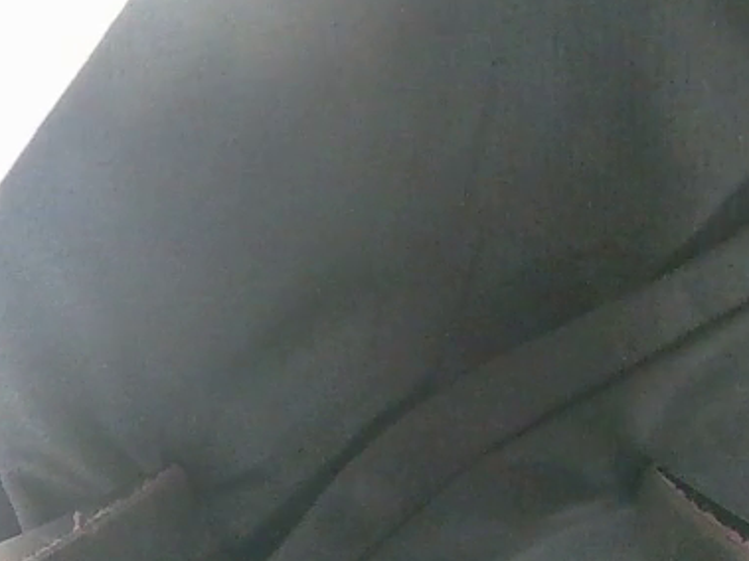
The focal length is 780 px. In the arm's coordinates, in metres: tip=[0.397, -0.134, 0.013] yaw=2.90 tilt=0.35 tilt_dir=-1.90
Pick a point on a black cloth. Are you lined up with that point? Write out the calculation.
Black cloth: at (372, 147)
Where the gripper would land: (409, 477)
Offset right in the picture ≈ -0.005 m
Offset up in the picture ≈ 0.062 m
Picture right, in the arm's axes = (cos(yaw), sin(yaw)) = (cos(2.90), sin(2.90)) = (-0.971, 0.239)
Picture up, in the arm's axes = (-sin(yaw), cos(yaw)) = (-0.239, -0.971)
Move = offset right × picture right + offset up × picture up = -0.005 × (-0.971, 0.239) + 0.062 × (-0.239, -0.971) = (-0.010, -0.061) m
New position = tip + move = (0.397, -0.134) + (-0.010, -0.061) = (0.387, -0.195) m
Length of the move = √((-0.010)² + (-0.061)²) = 0.062 m
Lined up (within 0.02 m)? 0.062 ≥ 0.02, so no
